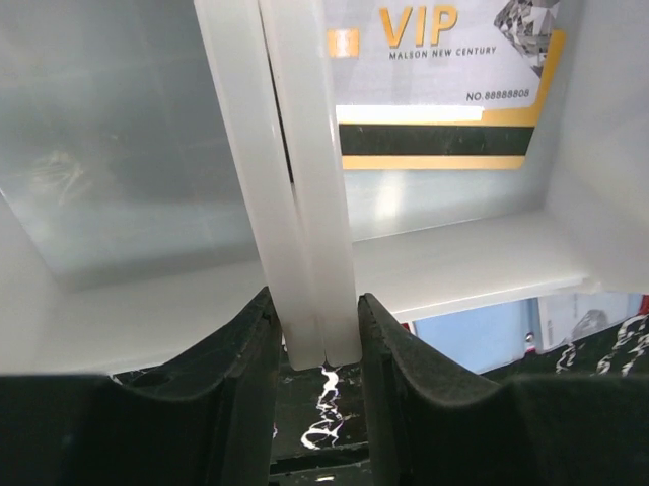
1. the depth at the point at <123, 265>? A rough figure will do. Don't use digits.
nineteen centimetres
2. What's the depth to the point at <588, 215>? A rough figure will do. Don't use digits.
nineteen centimetres
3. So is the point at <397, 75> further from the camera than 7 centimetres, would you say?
yep
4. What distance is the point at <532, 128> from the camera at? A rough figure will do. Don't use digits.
nineteen centimetres
